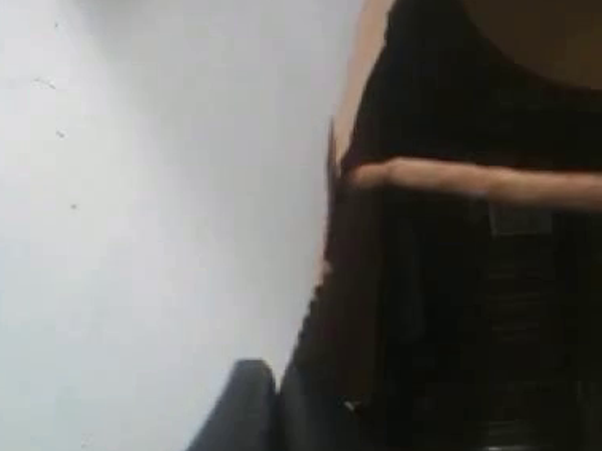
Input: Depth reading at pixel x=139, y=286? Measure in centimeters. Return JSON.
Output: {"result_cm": 37.7}
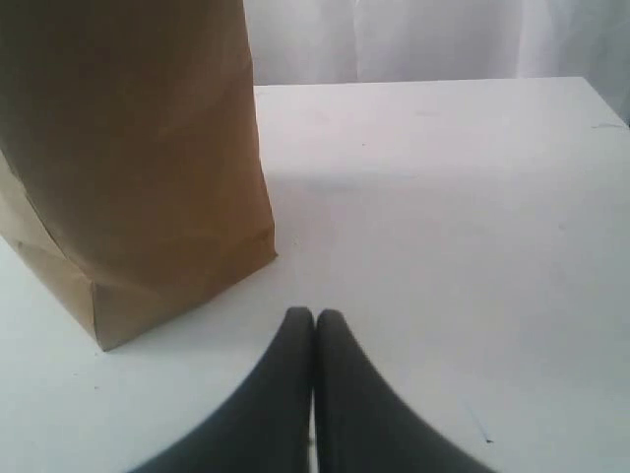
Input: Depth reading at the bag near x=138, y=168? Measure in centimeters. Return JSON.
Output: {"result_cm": 27.3}
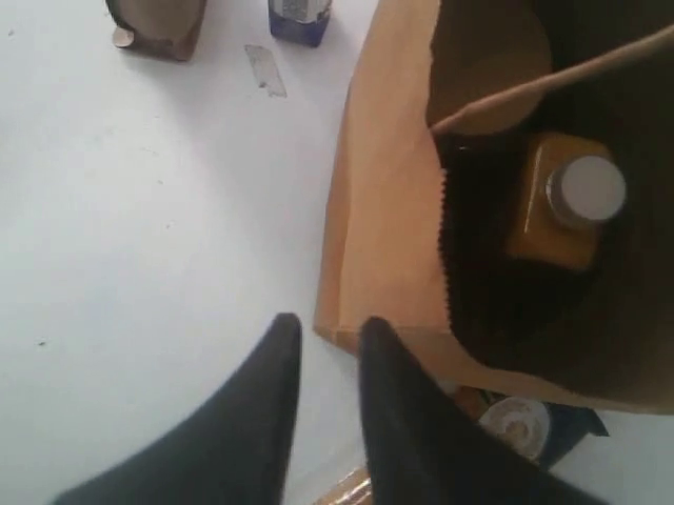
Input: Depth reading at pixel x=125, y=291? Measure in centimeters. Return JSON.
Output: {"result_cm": 40.3}
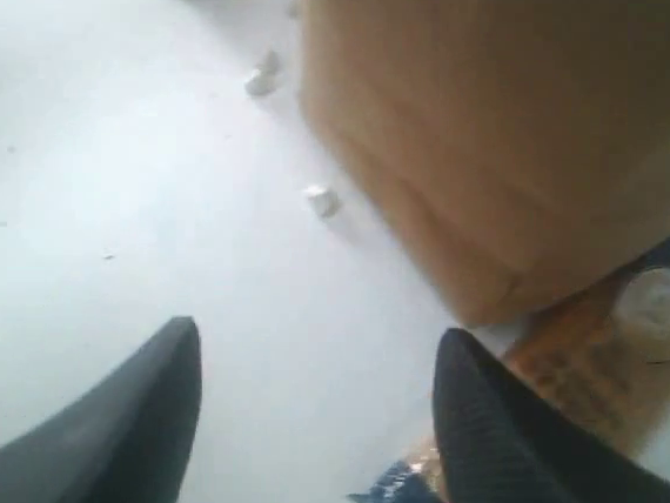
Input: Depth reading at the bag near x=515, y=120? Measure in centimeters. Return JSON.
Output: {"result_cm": 23.0}
